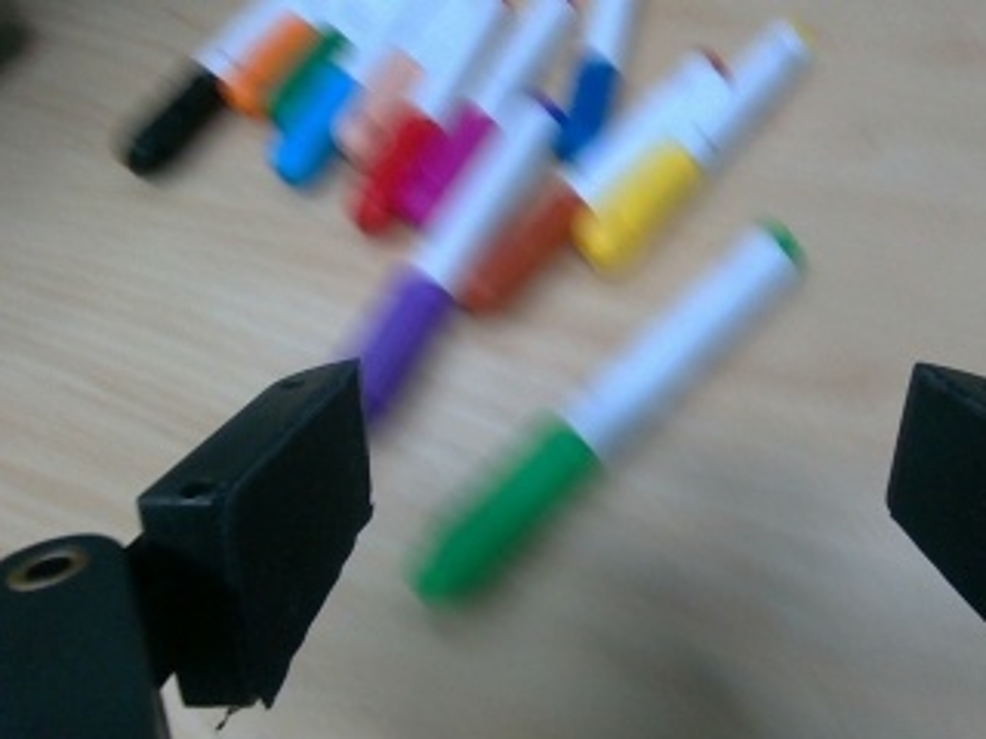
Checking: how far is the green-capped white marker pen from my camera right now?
Around 6.0 inches.
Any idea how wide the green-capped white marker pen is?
Around 0.6 inches.
